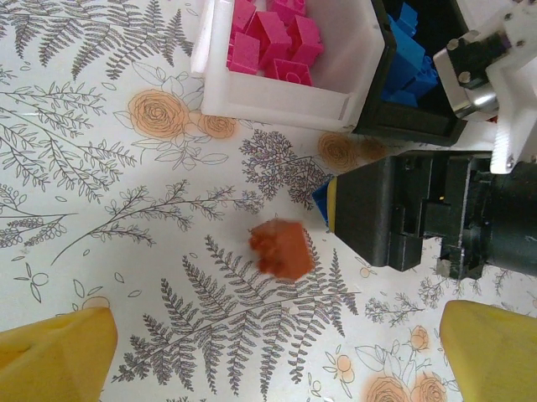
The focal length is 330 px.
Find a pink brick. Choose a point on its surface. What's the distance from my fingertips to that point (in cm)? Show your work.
Where the fingertips would meet: at (277, 320), depth ~ 9.4 cm
Pink brick: at (306, 46), depth ~ 26.5 cm
Forward = object depth - fingertip depth = 26.5 - 9.4 = 17.1 cm
Right of the fingertips ~ 2.7 cm
Down from the fingertips ~ -16.1 cm
Distance = sqrt(forward**2 + right**2 + down**2) = sqrt(17.1**2 + 2.7**2 + (-16.1)**2) = 23.6 cm
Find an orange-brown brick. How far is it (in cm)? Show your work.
Position in the image: (278, 240)
Edge pixels: (259, 256), (305, 243)
Apparent size = sqrt((305 - 259)**2 + (256 - 243)**2) = 48 px
Physical size ~ 3.0 cm
Distance from the camera = focal length * physical size / apparent size = 330 * 3.0 / 48 = 20.6 cm
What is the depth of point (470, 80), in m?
0.16
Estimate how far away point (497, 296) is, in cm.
30.1
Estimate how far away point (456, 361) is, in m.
0.09
